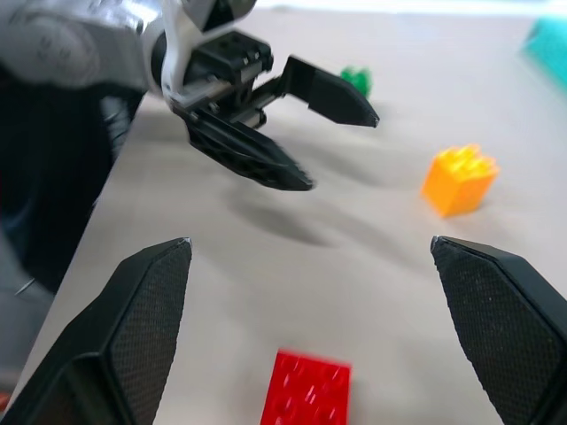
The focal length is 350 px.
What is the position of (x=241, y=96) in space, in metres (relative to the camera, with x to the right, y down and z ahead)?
(-0.025, -0.075, 0.224)

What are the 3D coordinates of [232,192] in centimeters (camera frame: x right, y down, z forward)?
(-3.5, -1.5, 25.7)

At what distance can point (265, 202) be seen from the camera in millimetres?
251

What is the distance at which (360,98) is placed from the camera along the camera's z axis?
232 mm

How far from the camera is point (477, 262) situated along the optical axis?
0.263ft

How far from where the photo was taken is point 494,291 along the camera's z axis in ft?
0.24

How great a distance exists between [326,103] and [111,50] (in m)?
0.15

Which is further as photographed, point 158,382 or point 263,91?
point 263,91

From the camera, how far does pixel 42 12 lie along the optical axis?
21.6cm

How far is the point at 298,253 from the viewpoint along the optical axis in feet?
0.72

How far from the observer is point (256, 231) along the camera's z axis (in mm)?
232

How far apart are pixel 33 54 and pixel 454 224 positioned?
314mm

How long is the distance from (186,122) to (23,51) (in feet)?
0.45

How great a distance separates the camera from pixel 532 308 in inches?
2.51

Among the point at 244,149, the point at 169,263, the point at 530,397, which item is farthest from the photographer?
the point at 244,149

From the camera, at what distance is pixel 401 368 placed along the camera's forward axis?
143 mm

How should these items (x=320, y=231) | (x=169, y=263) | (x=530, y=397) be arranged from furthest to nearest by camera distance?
(x=320, y=231), (x=169, y=263), (x=530, y=397)

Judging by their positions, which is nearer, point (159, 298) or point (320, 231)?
point (159, 298)

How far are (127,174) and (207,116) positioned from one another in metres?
0.11

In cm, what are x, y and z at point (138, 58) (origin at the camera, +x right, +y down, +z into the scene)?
(-9.1, -10.0, 22.4)

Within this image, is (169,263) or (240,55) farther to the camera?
(240,55)

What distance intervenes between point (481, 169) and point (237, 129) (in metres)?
0.17

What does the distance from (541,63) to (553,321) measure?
52.2cm
